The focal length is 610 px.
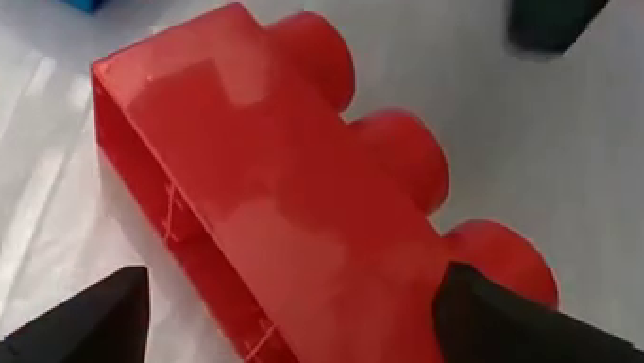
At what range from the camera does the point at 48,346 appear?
7.0 centimetres

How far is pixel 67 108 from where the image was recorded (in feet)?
0.494

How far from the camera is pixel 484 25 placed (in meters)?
0.200

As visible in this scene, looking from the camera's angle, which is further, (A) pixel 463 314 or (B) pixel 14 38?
(B) pixel 14 38

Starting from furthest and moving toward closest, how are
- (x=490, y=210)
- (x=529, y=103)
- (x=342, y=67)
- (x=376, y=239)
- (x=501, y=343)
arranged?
(x=529, y=103), (x=490, y=210), (x=342, y=67), (x=376, y=239), (x=501, y=343)

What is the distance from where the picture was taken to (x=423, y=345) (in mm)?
116

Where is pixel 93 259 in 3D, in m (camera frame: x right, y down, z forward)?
(-0.053, 0.018, 0.136)

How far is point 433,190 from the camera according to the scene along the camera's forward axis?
0.457 ft

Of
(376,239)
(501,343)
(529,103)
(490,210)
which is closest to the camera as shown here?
(501,343)

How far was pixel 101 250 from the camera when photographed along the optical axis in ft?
0.450

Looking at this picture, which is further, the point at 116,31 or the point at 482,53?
the point at 482,53

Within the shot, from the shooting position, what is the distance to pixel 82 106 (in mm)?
152

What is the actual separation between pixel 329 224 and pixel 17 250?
0.072 meters

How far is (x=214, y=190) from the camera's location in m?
0.119

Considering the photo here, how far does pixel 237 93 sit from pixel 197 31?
1.8 cm

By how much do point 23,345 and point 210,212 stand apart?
52 mm

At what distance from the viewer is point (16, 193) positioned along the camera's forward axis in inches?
5.40

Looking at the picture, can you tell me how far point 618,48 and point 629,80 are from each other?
0.012 meters

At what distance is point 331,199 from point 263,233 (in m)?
0.016

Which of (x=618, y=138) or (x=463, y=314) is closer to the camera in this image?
(x=463, y=314)

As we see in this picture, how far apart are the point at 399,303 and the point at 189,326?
0.048 metres

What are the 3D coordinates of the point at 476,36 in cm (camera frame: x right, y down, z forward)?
(4.6, -4.4, 19.7)

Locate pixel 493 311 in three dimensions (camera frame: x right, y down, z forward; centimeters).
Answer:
(2.3, 1.8, 9.0)
